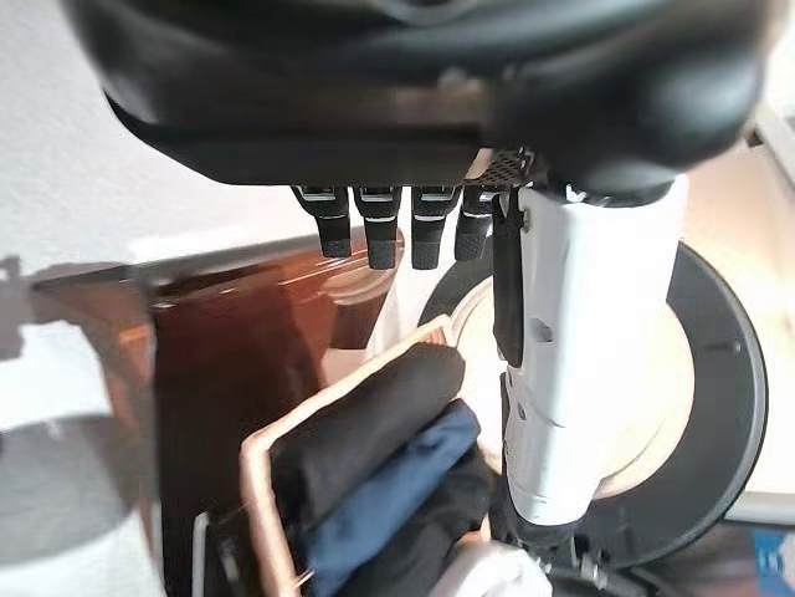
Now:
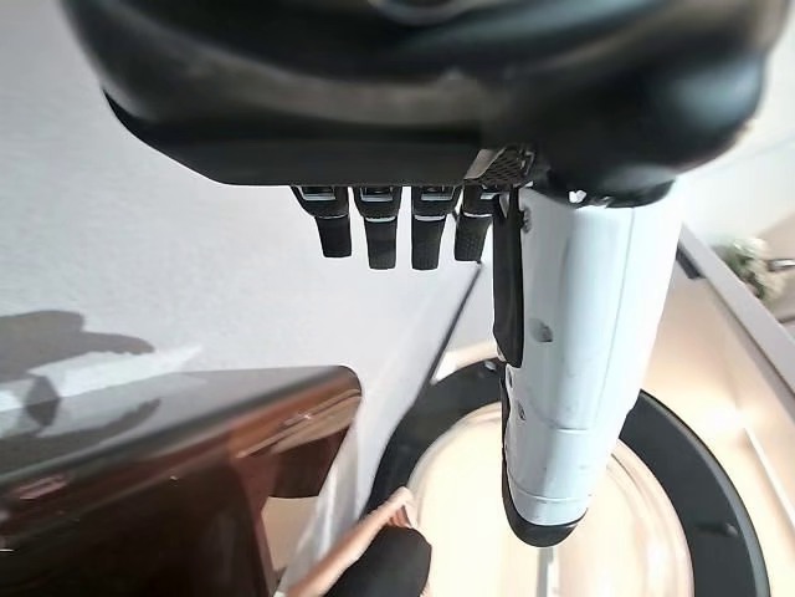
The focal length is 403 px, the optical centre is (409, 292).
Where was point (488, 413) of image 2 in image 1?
hidden
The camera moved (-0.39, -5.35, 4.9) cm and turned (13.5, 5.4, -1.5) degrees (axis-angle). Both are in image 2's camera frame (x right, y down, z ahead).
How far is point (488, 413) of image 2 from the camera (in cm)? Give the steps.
Same point in image 1: hidden, so can't triangulate
Depth by eye ≈ 53.4 cm
